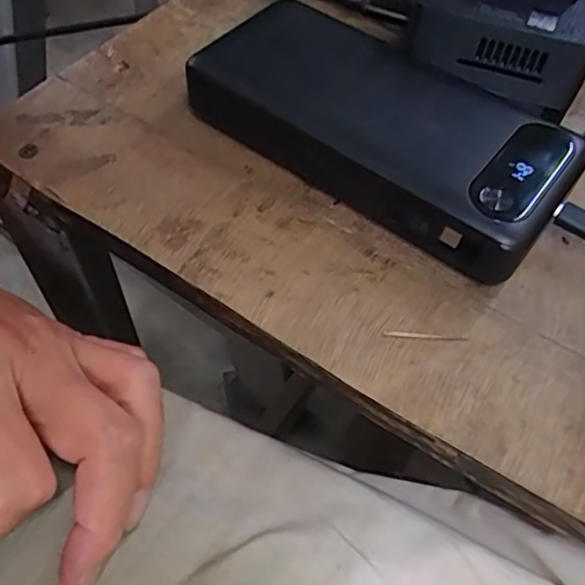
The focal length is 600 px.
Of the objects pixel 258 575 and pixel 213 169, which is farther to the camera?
pixel 213 169

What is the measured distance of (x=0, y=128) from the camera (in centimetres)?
25.9

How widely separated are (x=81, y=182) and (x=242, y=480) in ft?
0.438

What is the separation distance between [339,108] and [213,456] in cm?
14.1

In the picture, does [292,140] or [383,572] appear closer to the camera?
[383,572]

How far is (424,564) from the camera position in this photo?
0.646 ft

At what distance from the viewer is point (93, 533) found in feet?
0.569

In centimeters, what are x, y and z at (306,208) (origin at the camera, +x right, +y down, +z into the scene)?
(0.6, -3.4, 23.9)

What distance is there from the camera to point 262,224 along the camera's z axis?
0.768ft

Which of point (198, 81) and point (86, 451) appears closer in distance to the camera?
point (86, 451)

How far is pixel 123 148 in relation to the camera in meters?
0.255

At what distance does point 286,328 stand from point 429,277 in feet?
0.190

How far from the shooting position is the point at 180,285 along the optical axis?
0.226m

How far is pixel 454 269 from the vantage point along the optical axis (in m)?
0.224

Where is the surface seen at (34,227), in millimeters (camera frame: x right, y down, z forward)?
(-115, -29, 268)

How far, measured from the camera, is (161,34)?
0.301m

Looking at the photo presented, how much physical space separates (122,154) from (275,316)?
0.103 metres

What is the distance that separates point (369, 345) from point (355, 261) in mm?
35

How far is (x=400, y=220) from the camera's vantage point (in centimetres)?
22.4

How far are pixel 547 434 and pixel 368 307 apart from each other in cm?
7.0

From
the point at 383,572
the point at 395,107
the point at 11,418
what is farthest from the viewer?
the point at 395,107

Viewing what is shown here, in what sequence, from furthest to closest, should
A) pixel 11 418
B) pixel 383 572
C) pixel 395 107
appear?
pixel 395 107 > pixel 383 572 > pixel 11 418

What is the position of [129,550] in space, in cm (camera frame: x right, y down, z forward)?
(-5.2, 8.2, 19.2)
